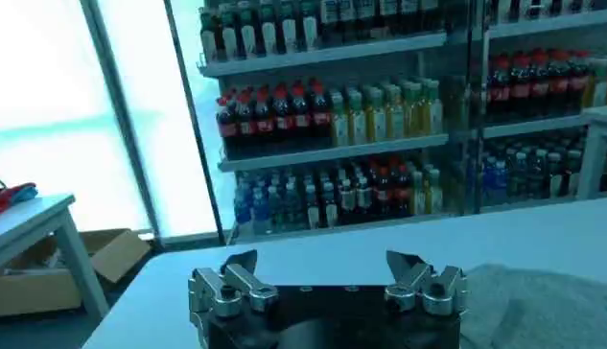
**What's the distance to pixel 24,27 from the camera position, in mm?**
1612 mm

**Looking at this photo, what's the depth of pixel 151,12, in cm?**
158.9 cm

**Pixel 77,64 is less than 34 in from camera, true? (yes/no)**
No

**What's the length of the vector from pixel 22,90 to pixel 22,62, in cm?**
16.0 cm

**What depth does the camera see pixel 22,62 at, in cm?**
169.4 cm

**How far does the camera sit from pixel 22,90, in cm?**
176.3 cm

